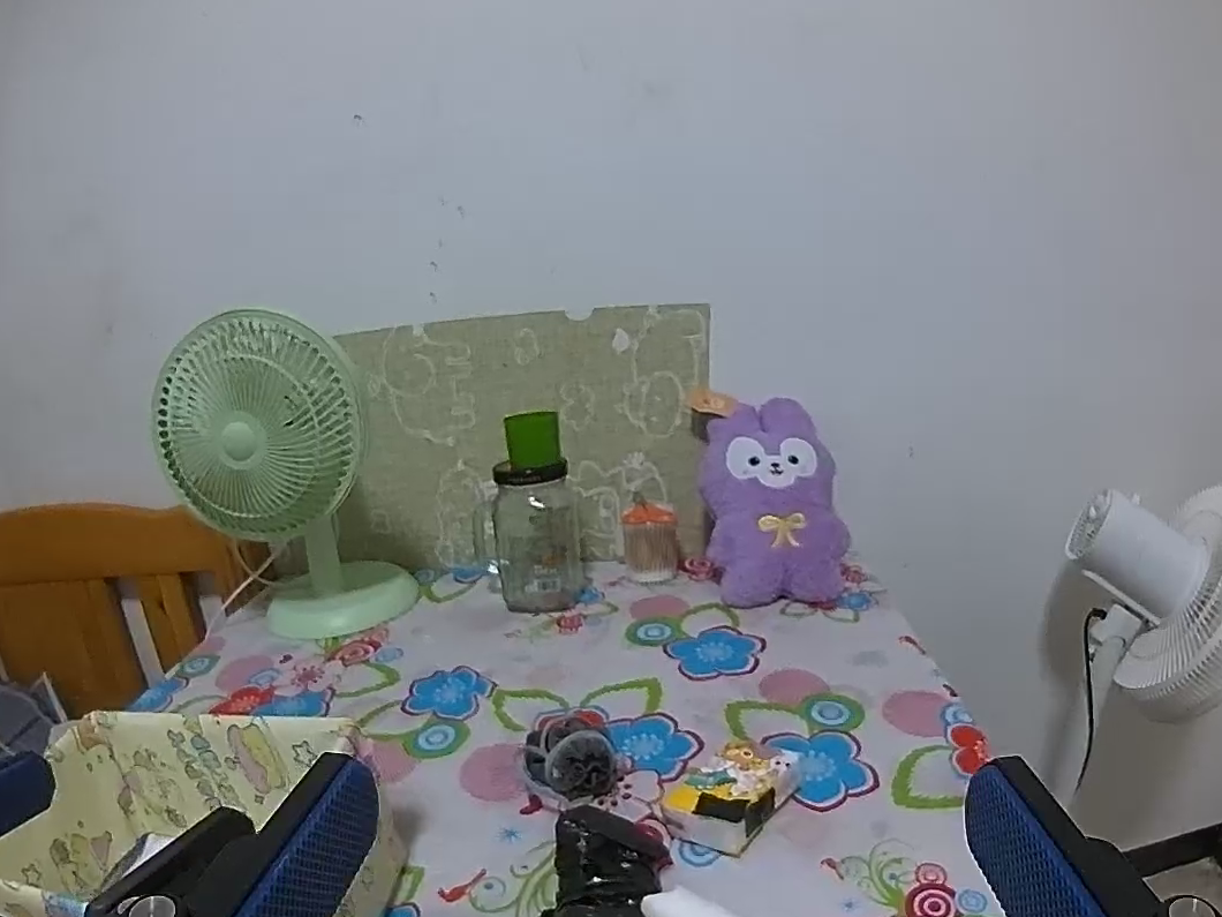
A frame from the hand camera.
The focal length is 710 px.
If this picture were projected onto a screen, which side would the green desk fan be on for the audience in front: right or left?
Left
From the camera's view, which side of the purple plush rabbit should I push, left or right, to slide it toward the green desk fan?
Right
